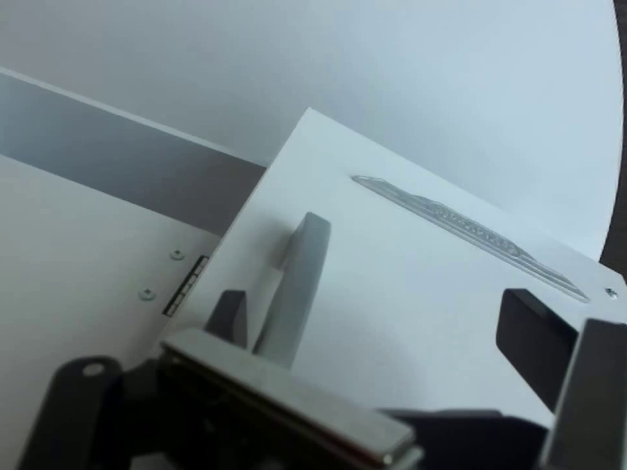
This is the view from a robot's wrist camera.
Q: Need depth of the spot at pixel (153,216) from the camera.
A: That's 26.4 centimeters.
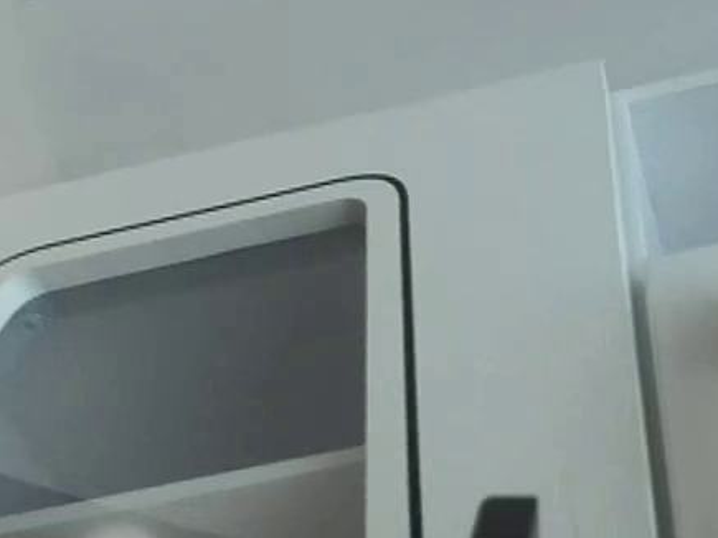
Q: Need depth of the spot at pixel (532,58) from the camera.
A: That's 44.6 centimeters.
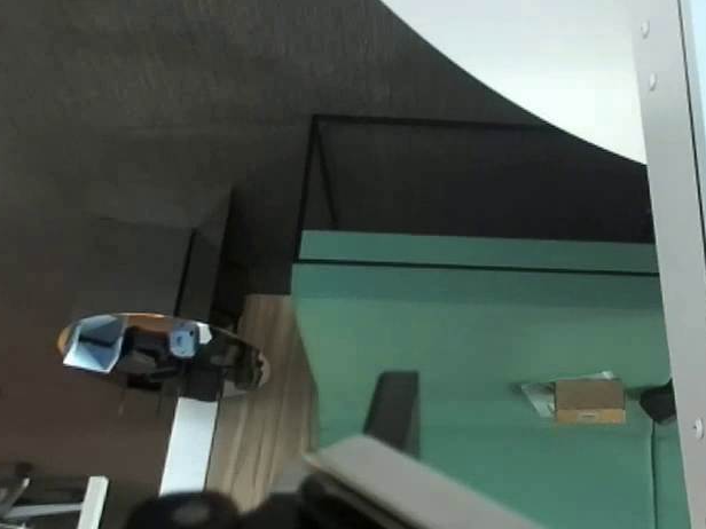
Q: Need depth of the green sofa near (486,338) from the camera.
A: That's 158.3 centimeters.
